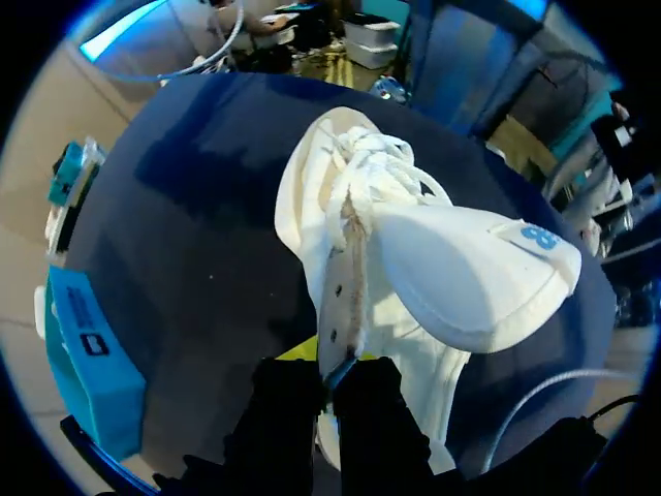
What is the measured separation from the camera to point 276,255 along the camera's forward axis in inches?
10.29

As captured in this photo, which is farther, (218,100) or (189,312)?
(218,100)

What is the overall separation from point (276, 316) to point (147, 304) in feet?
0.790

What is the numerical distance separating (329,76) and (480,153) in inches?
66.42

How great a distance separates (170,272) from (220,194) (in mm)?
142

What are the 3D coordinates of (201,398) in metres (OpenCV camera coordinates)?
(-0.185, 0.211, 0.226)

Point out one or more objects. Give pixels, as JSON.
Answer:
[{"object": "tongue", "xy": [465, 280]}]

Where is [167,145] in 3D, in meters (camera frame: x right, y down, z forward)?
(-0.351, -0.236, 0.337)

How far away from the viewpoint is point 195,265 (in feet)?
0.881

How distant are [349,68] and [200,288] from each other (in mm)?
2007

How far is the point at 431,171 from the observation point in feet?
0.884

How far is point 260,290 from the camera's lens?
25.4cm

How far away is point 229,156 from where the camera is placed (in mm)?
304

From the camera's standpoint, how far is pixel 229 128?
0.321m

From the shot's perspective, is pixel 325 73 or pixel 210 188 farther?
pixel 325 73

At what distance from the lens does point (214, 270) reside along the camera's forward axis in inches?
10.41

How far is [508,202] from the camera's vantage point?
0.821 ft

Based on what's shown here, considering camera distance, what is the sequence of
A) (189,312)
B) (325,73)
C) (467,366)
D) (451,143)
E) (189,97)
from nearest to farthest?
(467,366) < (189,312) < (451,143) < (189,97) < (325,73)
